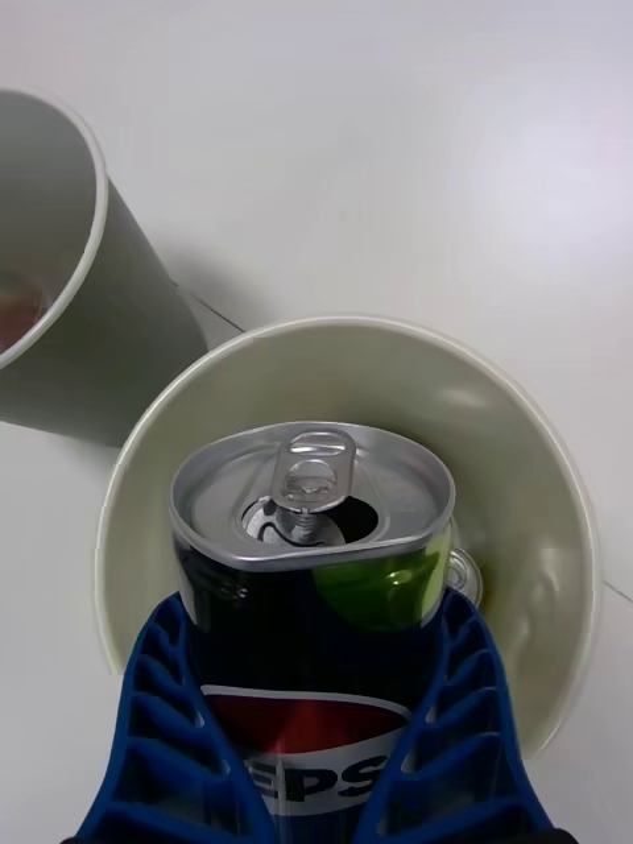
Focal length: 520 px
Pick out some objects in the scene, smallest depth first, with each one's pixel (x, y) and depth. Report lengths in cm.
1. beige trash bin: [522, 509], 27.4 cm
2. silver can: [463, 575], 31.9 cm

